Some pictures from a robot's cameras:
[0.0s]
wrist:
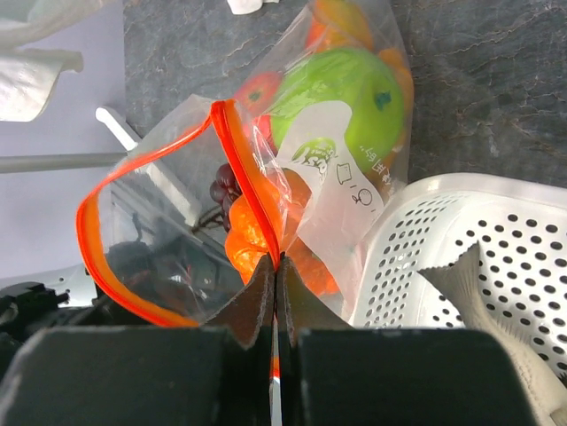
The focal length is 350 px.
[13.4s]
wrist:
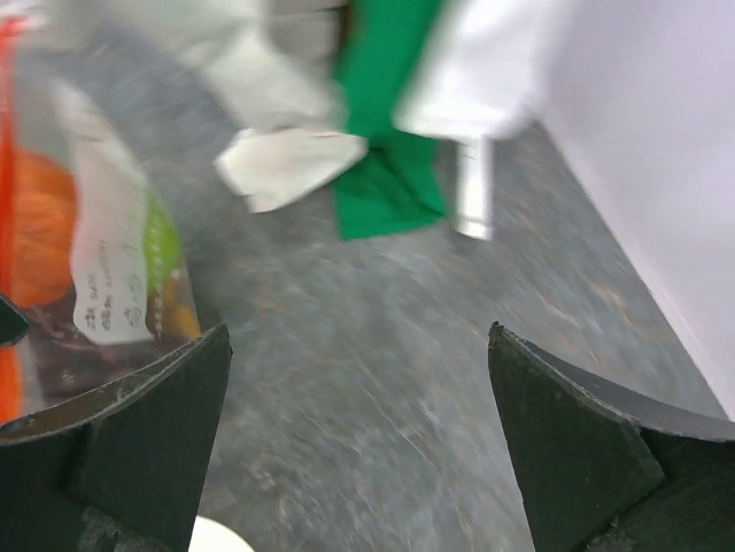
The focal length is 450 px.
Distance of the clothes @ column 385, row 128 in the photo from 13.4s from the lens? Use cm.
22.9
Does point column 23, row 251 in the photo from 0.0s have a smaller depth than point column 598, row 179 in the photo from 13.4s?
No.
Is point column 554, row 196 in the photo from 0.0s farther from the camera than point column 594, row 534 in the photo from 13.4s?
Yes.
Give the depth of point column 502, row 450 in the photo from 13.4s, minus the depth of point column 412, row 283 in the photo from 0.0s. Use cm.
10.5
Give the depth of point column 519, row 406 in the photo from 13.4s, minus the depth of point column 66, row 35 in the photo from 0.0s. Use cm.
-49.3
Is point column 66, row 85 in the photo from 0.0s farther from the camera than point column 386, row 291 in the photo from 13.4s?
Yes.
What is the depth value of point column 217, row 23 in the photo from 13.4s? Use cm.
31.5
